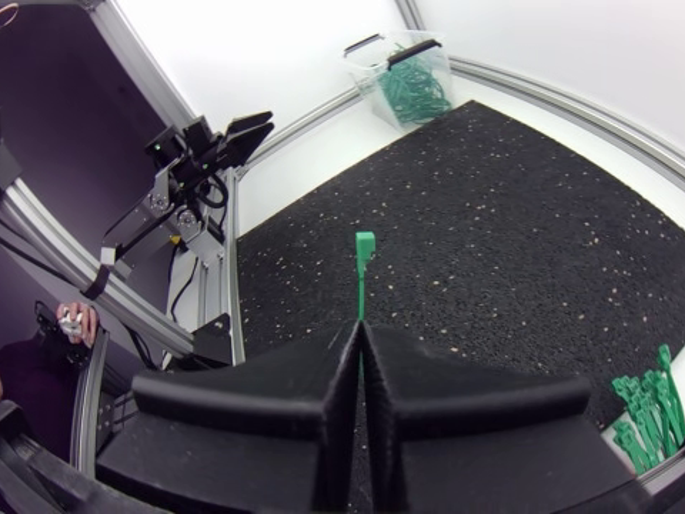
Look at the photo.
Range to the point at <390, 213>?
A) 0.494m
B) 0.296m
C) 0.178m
A
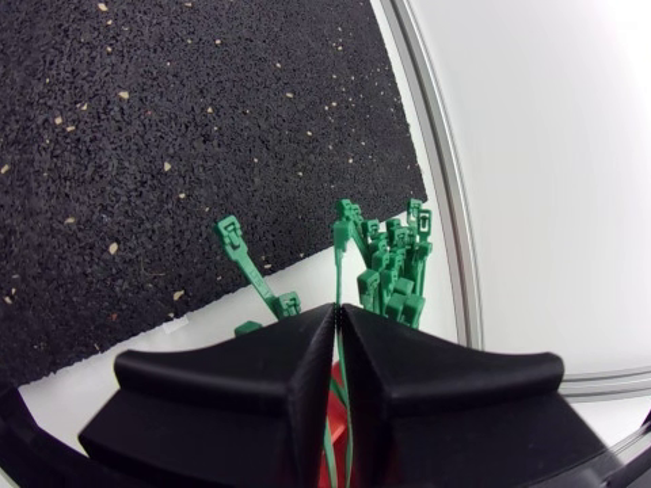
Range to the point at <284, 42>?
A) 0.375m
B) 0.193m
B
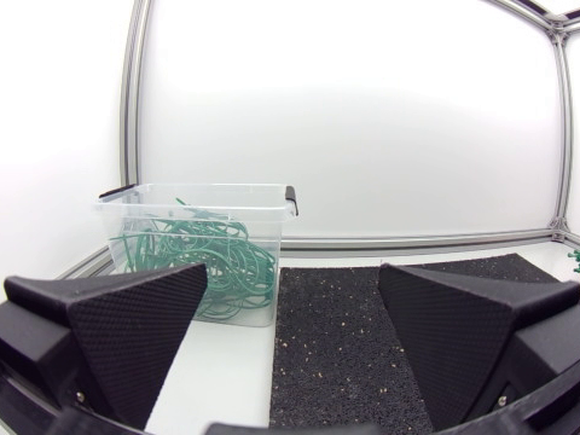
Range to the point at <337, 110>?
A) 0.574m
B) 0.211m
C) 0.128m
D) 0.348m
A
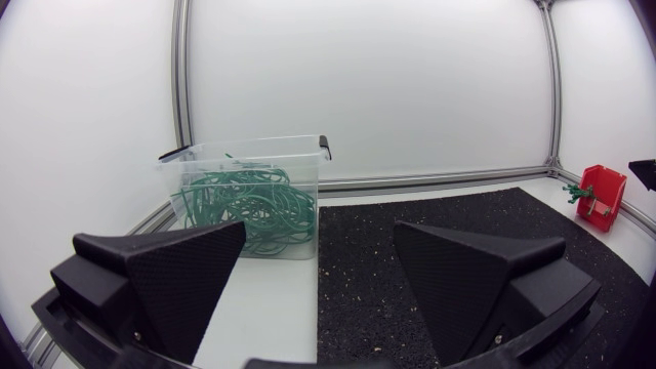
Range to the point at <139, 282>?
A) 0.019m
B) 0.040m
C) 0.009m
B
